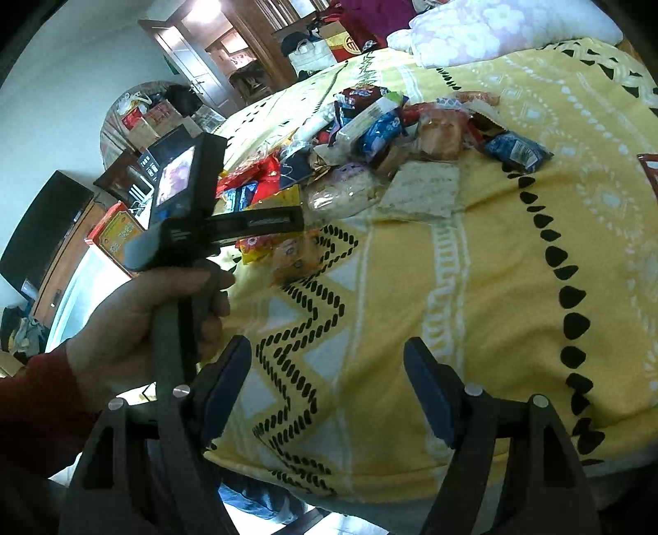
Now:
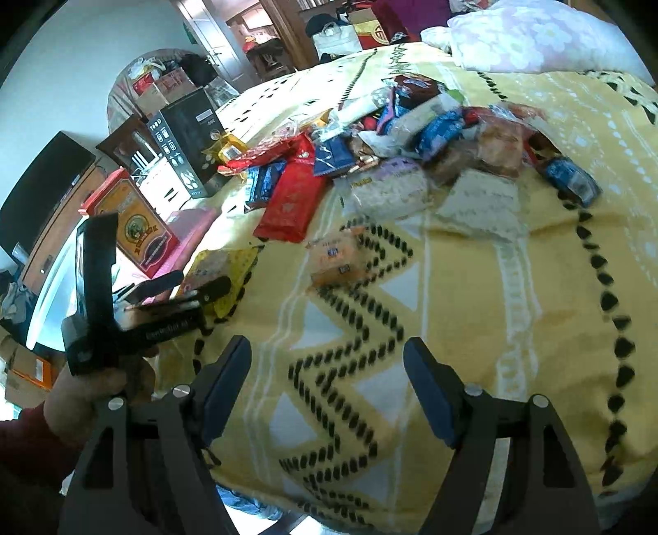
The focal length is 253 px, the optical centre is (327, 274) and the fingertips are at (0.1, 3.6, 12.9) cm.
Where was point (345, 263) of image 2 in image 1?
[298, 259]
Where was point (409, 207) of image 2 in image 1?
[357, 205]
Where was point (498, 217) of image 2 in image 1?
[434, 199]
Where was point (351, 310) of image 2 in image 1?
[303, 296]
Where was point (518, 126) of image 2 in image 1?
[455, 113]
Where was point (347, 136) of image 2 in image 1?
[305, 152]
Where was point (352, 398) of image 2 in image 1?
[301, 366]
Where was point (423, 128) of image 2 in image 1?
[363, 133]
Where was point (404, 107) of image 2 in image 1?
[348, 118]
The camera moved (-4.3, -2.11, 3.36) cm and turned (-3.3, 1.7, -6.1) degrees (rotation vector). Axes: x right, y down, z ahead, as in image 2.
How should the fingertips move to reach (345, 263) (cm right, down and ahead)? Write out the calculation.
Match in image 1: (298, 259)
Lens distortion: small
With the camera's turn undone = (298, 259) rotated by (3.3, -1.7, 6.1) degrees = (293, 241)
Parallax in x = 293 - 345 = -52 px
Pixels from centre = 293 - 327 = -34 px
Depth = (focal length * move right - pixels from centre * move ahead) / parallax = (253 * (-4.3) - (-34) * 3.36) / (-52) = (-1087.9 - (-114.24)) / (-52) = -973.66 / (-52) = 18.7 cm
Right of the camera = (x - centre x) * depth / focal length = (345 - 327) * 18.7 / 253 = 1.3 cm
Down from the camera = (y - centre y) * depth / focal length = (263 - 274) * 18.7 / 253 = -0.8 cm
Offset = (right, down, depth) - fingertips = (1.3, -0.8, 18.7) - (0.1, 3.6, 12.9) = (1.2, -4.4, 5.8) cm
Would the fingertips close on that exact spot? no
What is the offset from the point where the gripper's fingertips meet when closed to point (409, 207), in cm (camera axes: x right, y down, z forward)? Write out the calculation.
Match in image 1: (357, 205)
Lens distortion: too large to triangulate
Depth ≈ 20.6 cm
Right of the camera ≈ 7.1 cm
Down from the camera ≈ -5.8 cm
Offset = (right, down, depth) - fingertips = (7.1, -5.8, 20.6) - (0.1, 3.6, 12.9) = (7.0, -9.4, 7.7) cm
Would the fingertips close on that exact spot? no
